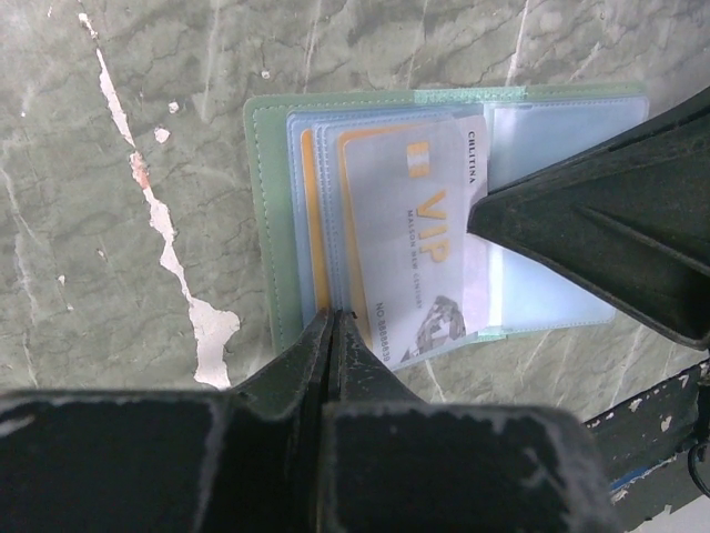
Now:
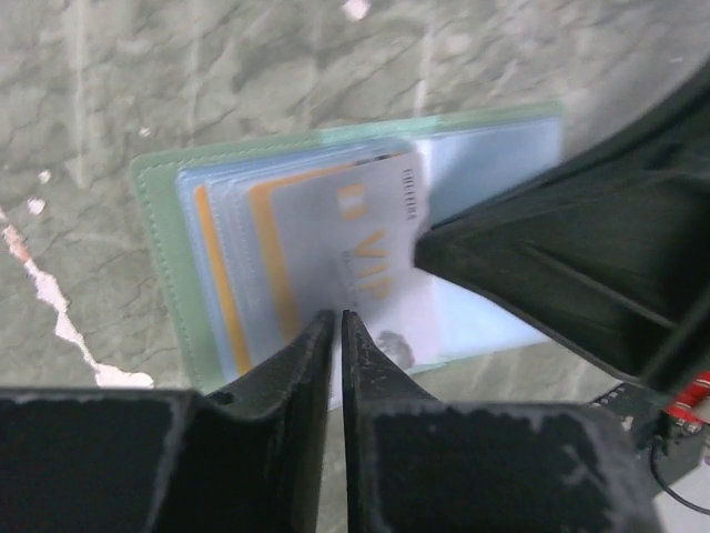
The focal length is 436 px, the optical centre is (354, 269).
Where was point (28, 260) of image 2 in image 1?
[147, 187]
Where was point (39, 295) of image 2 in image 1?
[151, 223]
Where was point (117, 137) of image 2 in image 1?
[241, 76]
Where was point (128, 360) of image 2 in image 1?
[220, 297]
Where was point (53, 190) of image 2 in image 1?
[179, 121]
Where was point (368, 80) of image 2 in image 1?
[467, 48]
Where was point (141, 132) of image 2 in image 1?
[262, 74]
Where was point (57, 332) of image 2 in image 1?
[161, 261]
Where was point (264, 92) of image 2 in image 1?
[375, 49]
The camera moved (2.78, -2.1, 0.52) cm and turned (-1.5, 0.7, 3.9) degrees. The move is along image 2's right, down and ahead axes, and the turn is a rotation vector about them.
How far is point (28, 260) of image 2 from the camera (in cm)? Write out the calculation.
In image 1: (147, 187)
Lens distortion: small
Corrected for the turn = (147, 187) rotated by (1.5, -0.7, -3.9) degrees = (134, 189)
Parallax in x = 134 - 28 = 106 px
Pixels from centre = 134 - 354 = -220 px
Depth = (focal length * move right - pixels from centre * move ahead) / parallax = (436 * 2.78 - (-220) * 0.52) / 106 = (1212.08 - (-114.4)) / 106 = 1326.48 / 106 = 12.5 cm
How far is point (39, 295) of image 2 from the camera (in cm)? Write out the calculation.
In image 1: (151, 223)
Lens distortion: small
Corrected for the turn = (151, 223) rotated by (1.5, -0.7, -3.9) degrees = (141, 225)
Parallax in x = 141 - 39 = 102 px
Pixels from centre = 141 - 354 = -213 px
Depth = (focal length * move right - pixels from centre * move ahead) / parallax = (436 * 2.78 - (-213) * 0.52) / 102 = (1212.08 - (-110.76)) / 102 = 1322.84 / 102 = 13.0 cm
